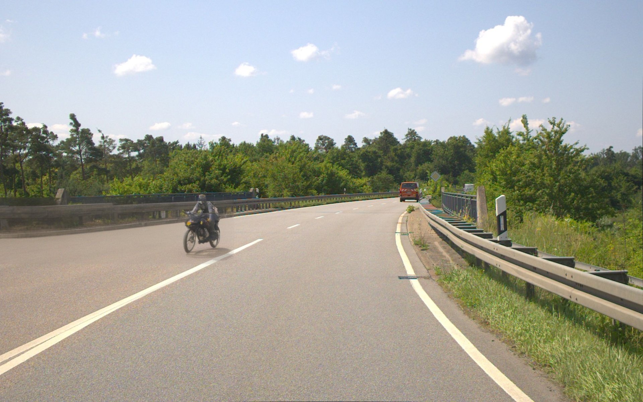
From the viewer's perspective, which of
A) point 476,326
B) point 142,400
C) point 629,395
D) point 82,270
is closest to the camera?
point 629,395

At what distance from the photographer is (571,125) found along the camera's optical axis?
69.9 meters

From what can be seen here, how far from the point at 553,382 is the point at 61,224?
19909 millimetres

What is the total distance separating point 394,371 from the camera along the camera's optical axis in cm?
940

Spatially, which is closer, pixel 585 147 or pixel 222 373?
pixel 222 373

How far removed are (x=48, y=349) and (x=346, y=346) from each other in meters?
2.74

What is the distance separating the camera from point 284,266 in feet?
69.1

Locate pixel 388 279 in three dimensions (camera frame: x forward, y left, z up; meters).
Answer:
(18.47, -1.12, -1.32)

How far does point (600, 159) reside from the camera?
70909mm

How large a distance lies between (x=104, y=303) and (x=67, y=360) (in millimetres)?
4558

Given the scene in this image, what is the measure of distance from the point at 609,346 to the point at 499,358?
100 cm

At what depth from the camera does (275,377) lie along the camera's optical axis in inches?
359

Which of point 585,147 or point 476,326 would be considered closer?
point 476,326

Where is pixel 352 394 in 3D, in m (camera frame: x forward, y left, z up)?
(8.39, -0.24, -1.43)

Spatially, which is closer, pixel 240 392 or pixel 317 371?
pixel 240 392

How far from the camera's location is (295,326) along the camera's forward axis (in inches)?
484

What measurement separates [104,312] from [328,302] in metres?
3.02

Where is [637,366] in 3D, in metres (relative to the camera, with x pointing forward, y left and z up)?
(8.51, -2.36, -1.25)

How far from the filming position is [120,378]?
9.03 m

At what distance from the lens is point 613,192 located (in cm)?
6978

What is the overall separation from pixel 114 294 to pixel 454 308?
463 centimetres

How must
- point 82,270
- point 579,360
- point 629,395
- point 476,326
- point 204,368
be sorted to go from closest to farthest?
1. point 629,395
2. point 579,360
3. point 204,368
4. point 476,326
5. point 82,270

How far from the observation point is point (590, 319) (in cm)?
1112
